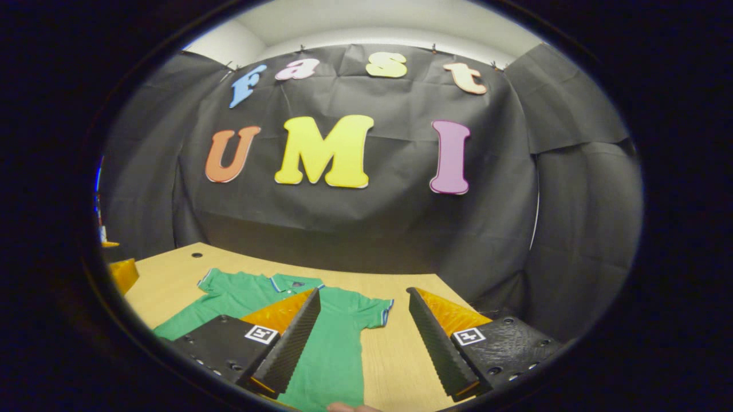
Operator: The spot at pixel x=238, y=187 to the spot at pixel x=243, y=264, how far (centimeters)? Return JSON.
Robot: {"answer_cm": 34.6}
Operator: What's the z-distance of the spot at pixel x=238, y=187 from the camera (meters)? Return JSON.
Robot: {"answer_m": 0.606}
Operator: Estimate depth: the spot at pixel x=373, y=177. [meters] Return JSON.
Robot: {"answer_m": 0.607}
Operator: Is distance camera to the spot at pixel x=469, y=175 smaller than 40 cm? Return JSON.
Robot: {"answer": false}
